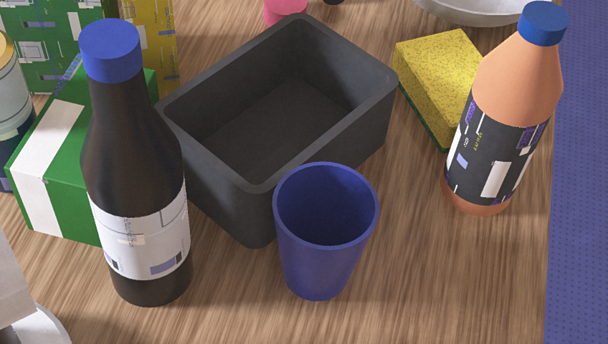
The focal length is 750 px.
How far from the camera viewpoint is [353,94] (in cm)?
64.4

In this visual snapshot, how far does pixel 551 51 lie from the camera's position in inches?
19.30

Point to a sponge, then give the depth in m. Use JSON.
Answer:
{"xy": [437, 80], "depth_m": 0.646}

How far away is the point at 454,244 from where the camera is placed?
58.9 cm

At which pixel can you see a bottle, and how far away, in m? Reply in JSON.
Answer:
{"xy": [506, 113], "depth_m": 0.514}

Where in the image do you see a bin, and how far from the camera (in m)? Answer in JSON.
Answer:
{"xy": [276, 120], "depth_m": 0.653}

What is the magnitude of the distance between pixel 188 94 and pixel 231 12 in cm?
19.1

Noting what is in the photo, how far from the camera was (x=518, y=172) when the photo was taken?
56.8cm

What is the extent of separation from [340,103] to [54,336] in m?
0.313

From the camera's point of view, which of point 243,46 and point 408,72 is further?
point 408,72

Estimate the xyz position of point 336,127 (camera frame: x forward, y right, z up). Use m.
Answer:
(0.560, 0.024, 0.033)

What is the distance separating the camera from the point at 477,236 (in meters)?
0.595

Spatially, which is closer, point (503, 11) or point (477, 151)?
point (477, 151)

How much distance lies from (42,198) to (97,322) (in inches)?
3.78

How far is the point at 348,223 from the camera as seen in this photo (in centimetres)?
54.4

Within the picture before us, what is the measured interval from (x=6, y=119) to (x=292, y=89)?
252 millimetres

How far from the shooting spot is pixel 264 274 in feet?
1.844

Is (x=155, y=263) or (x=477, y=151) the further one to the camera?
(x=477, y=151)

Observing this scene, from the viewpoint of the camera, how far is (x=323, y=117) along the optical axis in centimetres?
65.9

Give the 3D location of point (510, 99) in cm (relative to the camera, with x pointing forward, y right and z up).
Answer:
(50.5, 14.0, 4.9)
